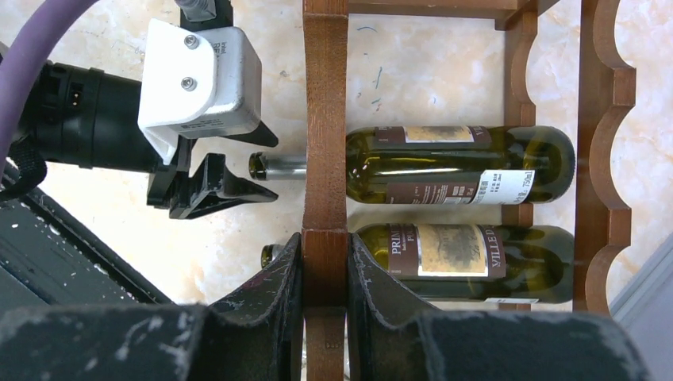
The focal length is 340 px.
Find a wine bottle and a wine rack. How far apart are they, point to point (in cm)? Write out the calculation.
Wine bottle: pixel (463, 164), depth ≈ 29.9 cm
Wine rack: pixel (606, 75), depth ≈ 23.7 cm
Offset in the image plane ≈ 9.7 cm
Depth offset = 29.9 - 23.7 = 6.2 cm
Total distance = √(offset in the image plane² + depth offset²) = √(9.7² + 6.2²) = 11.5 cm
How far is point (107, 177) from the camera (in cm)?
36.3
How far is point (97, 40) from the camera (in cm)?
35.8
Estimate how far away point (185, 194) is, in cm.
22.3
